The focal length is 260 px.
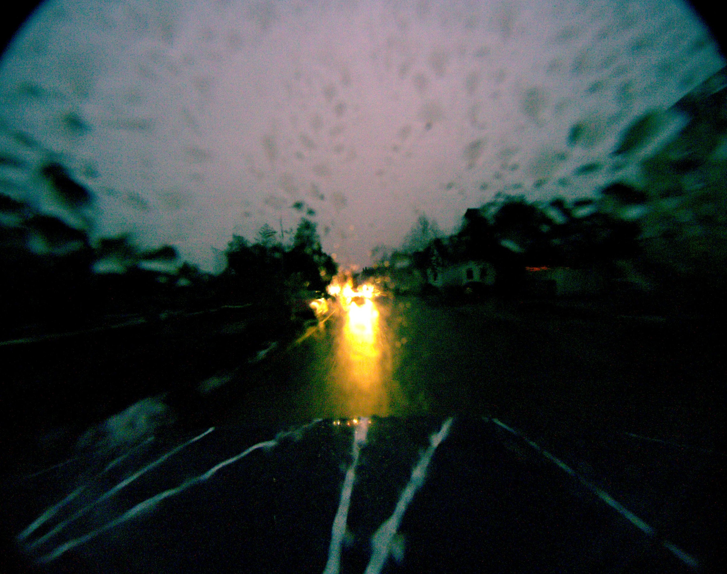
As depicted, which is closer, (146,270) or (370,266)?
(146,270)

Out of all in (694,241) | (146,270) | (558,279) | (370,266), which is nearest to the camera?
(694,241)

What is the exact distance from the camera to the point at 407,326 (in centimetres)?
1095

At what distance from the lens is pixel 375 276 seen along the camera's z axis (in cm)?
6737

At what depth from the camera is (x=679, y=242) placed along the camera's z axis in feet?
35.9

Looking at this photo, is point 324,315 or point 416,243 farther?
point 416,243

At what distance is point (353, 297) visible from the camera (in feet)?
91.4

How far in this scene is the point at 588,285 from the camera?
1898 cm

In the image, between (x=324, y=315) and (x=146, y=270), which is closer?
(x=324, y=315)

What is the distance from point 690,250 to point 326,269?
34683 millimetres

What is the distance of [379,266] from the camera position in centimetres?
7712

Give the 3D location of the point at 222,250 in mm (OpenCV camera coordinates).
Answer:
(-19680, -5365, 35356)

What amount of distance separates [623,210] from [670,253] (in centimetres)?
1009

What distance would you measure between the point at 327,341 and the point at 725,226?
17.0 metres

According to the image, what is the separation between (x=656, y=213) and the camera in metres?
13.1

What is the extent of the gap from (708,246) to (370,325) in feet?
49.8

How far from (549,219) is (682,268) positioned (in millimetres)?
11180

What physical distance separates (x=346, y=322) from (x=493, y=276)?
21.9 m

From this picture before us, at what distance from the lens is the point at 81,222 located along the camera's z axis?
6748 mm

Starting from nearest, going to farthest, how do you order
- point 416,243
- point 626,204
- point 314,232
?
point 626,204, point 416,243, point 314,232

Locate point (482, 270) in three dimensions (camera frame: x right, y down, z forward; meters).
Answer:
(14.32, -2.32, 31.00)

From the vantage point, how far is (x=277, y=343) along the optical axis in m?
7.37

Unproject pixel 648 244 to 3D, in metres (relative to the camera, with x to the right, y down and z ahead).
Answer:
(14.01, -2.25, 12.59)
